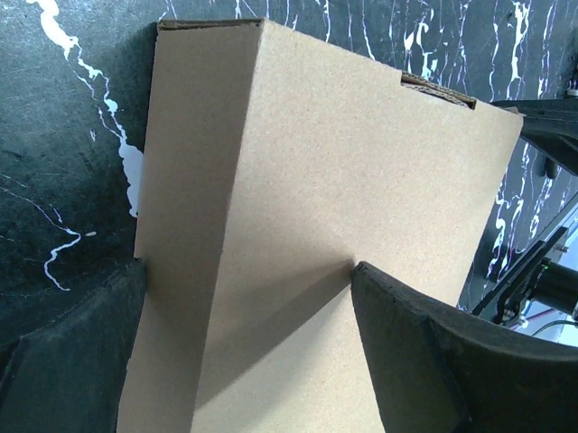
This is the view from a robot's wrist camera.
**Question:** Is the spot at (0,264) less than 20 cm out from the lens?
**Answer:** Yes.

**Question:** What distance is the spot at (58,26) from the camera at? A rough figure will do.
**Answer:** 11 cm.

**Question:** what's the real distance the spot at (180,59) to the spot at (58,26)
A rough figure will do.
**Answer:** Looks like 4 cm.

